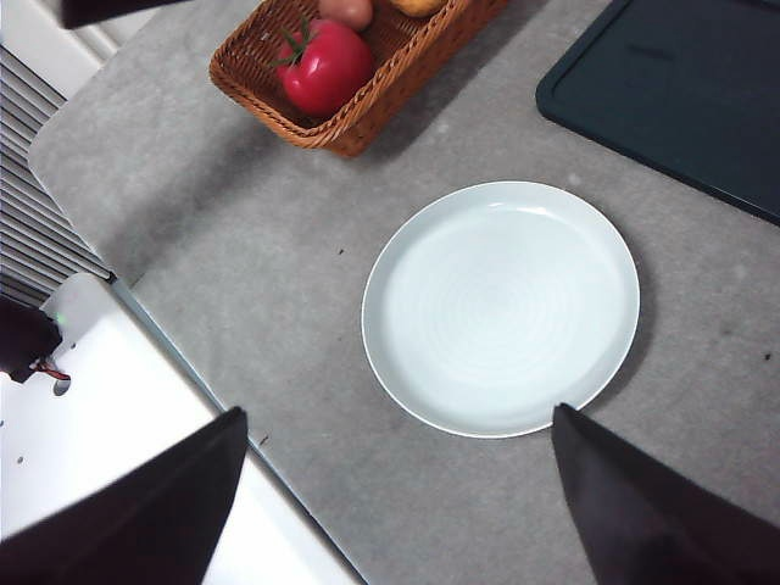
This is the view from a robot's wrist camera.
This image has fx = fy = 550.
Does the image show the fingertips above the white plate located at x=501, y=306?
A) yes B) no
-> B) no
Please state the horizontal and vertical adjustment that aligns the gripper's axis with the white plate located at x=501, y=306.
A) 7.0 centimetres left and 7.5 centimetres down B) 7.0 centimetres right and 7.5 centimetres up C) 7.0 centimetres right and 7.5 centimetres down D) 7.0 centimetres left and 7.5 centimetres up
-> C) 7.0 centimetres right and 7.5 centimetres down
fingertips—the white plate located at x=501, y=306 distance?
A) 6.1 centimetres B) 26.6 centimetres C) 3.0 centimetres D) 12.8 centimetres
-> B) 26.6 centimetres
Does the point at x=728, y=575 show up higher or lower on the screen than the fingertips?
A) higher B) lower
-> B) lower
